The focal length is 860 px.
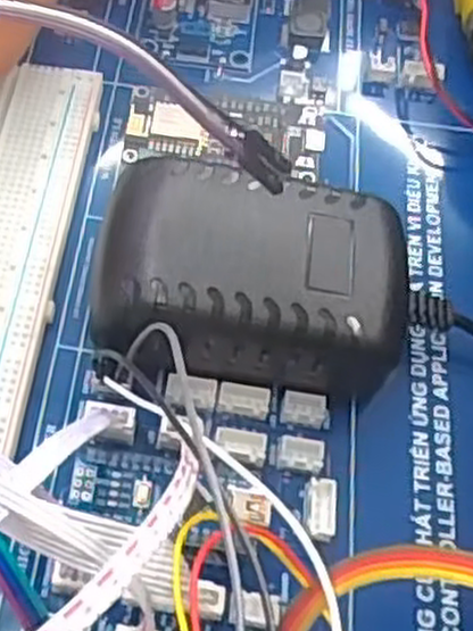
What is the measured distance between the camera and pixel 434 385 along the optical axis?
244mm

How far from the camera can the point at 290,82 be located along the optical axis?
0.904ft

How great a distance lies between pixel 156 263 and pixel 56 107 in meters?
0.08

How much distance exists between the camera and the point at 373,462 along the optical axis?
23.4 centimetres

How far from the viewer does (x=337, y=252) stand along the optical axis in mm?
216

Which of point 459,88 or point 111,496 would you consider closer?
point 111,496

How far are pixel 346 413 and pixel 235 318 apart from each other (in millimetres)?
46

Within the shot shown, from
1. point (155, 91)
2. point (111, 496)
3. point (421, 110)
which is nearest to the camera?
point (111, 496)

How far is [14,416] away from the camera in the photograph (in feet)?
0.71

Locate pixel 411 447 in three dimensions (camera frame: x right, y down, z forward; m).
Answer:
(0.044, 0.033, 0.236)

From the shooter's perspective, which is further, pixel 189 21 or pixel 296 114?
pixel 189 21

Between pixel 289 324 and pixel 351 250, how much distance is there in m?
0.03

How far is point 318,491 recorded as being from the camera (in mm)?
222

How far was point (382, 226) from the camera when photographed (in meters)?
0.22

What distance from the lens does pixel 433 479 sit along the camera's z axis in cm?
23.3

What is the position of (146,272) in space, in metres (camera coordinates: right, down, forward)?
(-0.022, -0.010, 0.206)

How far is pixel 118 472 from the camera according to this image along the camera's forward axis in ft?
0.69

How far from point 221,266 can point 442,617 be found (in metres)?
0.10

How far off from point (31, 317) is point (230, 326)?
0.183 feet

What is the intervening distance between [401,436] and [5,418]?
102mm

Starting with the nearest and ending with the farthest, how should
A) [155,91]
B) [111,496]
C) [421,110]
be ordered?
[111,496], [155,91], [421,110]

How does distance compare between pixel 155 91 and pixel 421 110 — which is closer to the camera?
pixel 155 91

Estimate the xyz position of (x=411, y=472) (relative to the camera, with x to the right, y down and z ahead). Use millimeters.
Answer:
(43, 39, 233)
